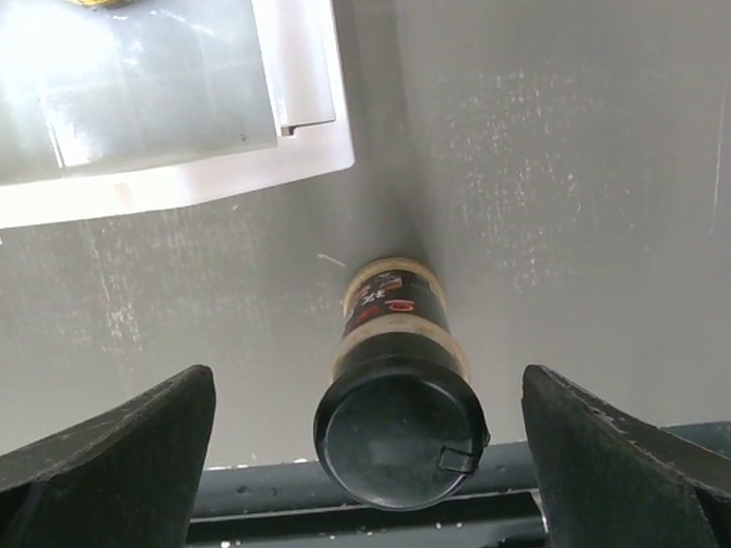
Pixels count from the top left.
depth reading for the black-capped bottle located at (396,408) - 4.9 in
the surface at (262,15) depth from viewpoint - 6.5 in
3D distance between the surface at (262,15) and the black-capped bottle located at (396,408) - 4.6 in
the surface at (69,206)/the surface at (409,47) closer to camera - the surface at (69,206)
the surface at (364,40) camera depth - 8.1 in
camera range to the surface at (557,285) - 8.9 in
depth to the surface at (680,299) - 8.8 in
